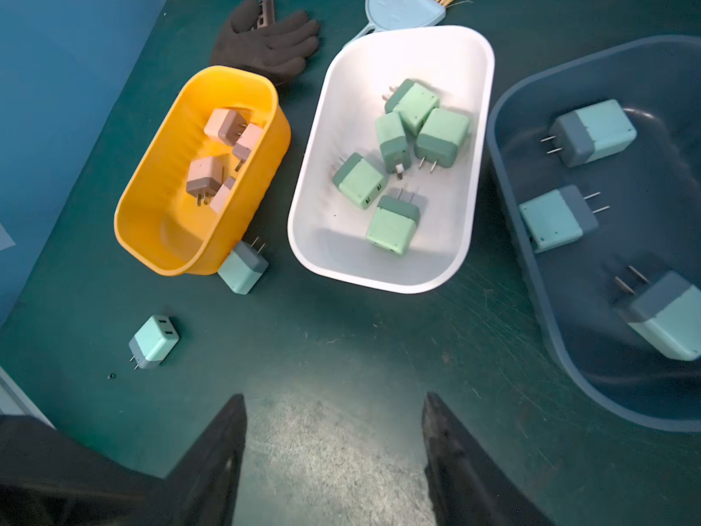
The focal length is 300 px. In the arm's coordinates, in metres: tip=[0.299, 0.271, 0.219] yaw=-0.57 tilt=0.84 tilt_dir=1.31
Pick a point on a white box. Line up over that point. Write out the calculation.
White box: at (316, 240)
Spot straight below the gripper: (403, 381)
Offset right in the image ≈ -0.080 m
Offset up in the image ≈ 0.132 m
Image right, in the arm's axes = (cos(yaw), sin(yaw)) = (cos(-0.57), sin(-0.57)) = (0.842, -0.540)
Image up, in the arm's axes = (-sin(yaw), cos(yaw)) = (0.540, 0.842)
Move = offset right × image right + offset up × image up = -0.080 × (0.842, -0.540) + 0.132 × (0.540, 0.842) = (0.004, 0.154) m
Target = tip + move = (0.299, 0.271) + (0.004, 0.154) = (0.303, 0.425) m
Length of the move = √(0.004² + 0.154²) = 0.154 m
Lined up before moving (within 0.02 m)? 0.154 ≥ 0.02, so no
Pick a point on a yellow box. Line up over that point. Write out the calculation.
Yellow box: at (135, 219)
Spot straight below the gripper: (403, 381)
Offset right in the image ≈ -0.332 m
Offset up in the image ≈ 0.181 m
Image right, in the arm's axes = (cos(yaw), sin(yaw)) = (cos(-0.57), sin(-0.57)) = (0.842, -0.540)
Image up, in the arm's axes = (-sin(yaw), cos(yaw)) = (0.540, 0.842)
Move = offset right × image right + offset up × image up = -0.332 × (0.842, -0.540) + 0.181 × (0.540, 0.842) = (-0.182, 0.332) m
Target = tip + move = (0.299, 0.271) + (-0.182, 0.332) = (0.117, 0.603) m
Length of the move = √((-0.182)² + 0.332²) = 0.379 m
Lined up before moving (within 0.02 m)? 0.379 ≥ 0.02, so no
